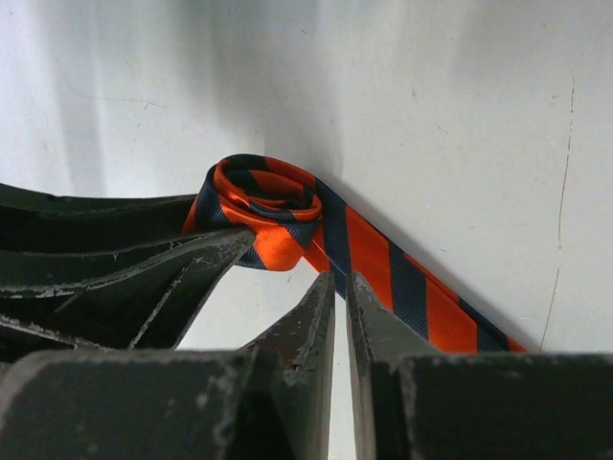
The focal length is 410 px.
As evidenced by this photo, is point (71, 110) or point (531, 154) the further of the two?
point (71, 110)

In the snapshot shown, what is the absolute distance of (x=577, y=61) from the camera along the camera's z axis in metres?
0.142

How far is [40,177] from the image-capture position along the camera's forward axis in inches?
19.45

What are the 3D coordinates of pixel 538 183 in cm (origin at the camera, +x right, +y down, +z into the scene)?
(9.5, -1.9, 16.1)

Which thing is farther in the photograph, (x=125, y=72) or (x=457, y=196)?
(x=125, y=72)

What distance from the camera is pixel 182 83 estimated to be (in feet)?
0.953

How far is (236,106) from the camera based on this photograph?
0.863ft

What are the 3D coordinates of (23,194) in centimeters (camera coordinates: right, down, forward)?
(-12.2, -1.5, 18.7)

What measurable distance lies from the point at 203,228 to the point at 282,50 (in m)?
0.106

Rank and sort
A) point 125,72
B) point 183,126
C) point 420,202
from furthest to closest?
point 125,72 > point 183,126 > point 420,202

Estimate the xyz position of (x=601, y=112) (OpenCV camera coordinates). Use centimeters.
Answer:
(10.8, -4.3, 14.1)

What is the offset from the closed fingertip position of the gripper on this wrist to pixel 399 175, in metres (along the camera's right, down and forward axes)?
(0.035, -0.045, 0.052)

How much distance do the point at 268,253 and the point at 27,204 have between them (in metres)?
0.109

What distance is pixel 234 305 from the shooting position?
31.8 cm

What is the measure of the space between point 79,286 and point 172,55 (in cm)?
19.1

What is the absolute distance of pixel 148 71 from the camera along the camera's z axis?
1.021ft

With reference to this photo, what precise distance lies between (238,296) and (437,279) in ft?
0.532

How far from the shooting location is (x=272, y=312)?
29.2cm

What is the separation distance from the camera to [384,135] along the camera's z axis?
0.201m

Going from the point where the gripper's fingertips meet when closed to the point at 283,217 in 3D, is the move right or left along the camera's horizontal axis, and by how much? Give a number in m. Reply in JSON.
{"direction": "left", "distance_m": 0.023}

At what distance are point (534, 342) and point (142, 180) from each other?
0.313 m

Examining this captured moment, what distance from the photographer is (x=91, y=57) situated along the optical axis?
1.174 ft

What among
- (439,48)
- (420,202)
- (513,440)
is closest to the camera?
(513,440)

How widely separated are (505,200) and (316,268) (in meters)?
0.112

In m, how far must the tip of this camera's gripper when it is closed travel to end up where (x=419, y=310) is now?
0.070

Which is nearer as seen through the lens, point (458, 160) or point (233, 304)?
point (458, 160)

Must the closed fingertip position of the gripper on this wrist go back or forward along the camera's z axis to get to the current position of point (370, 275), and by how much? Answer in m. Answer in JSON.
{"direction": "forward", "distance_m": 0.064}
